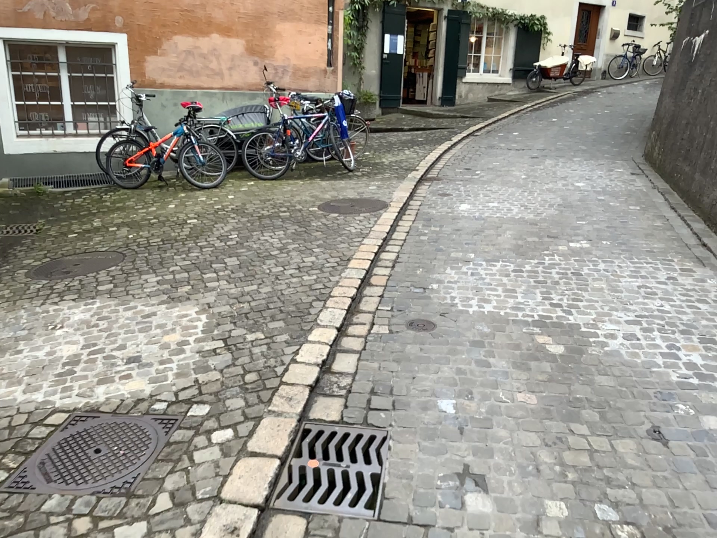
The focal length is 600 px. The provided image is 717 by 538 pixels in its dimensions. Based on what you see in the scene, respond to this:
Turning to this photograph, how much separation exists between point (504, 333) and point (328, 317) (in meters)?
1.00

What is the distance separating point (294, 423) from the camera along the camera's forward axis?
99.3 inches

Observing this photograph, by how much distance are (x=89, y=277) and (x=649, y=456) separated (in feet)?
12.1

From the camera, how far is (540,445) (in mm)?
2400

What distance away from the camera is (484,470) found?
226 cm

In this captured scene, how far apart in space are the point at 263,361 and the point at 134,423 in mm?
672

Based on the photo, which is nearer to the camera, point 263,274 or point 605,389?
point 605,389

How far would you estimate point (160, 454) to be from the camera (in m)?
2.32

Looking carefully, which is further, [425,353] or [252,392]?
[425,353]

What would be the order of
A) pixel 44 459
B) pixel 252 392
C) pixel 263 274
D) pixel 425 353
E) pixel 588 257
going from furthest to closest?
pixel 588 257 > pixel 263 274 > pixel 425 353 > pixel 252 392 > pixel 44 459

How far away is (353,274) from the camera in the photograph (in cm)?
413

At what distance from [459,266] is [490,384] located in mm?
1594

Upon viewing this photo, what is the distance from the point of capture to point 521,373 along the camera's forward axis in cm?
293

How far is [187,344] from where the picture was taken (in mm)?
3188

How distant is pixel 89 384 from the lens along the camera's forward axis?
2.85 metres

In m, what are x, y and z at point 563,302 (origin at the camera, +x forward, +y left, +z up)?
(3.72, -1.30, -0.21)

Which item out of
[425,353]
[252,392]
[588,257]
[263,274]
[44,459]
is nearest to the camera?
[44,459]

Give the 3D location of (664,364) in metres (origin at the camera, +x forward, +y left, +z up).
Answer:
(3.02, -1.56, -0.48)

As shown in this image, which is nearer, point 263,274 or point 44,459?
point 44,459

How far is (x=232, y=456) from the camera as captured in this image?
229cm

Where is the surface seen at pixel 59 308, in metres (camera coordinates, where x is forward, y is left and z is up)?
(3.77, 1.84, -0.24)

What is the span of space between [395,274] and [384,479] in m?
2.10

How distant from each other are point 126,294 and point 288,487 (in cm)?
225
